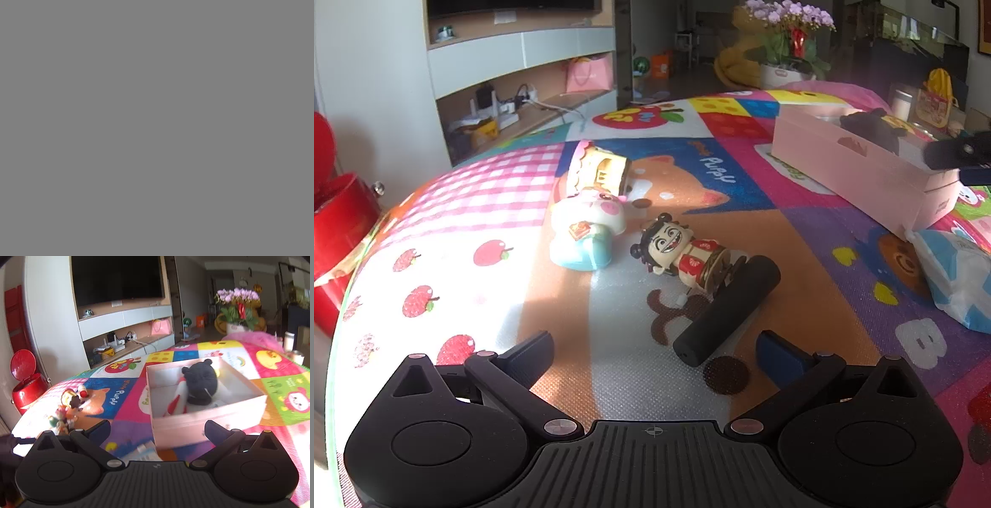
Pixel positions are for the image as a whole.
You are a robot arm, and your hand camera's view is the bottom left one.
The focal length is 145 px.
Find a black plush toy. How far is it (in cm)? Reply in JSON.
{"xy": [200, 382], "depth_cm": 28.9}
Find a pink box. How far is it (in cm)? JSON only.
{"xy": [187, 432], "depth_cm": 20.2}
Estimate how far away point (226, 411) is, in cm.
19.5
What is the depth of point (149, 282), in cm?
177.3
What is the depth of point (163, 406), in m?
0.31
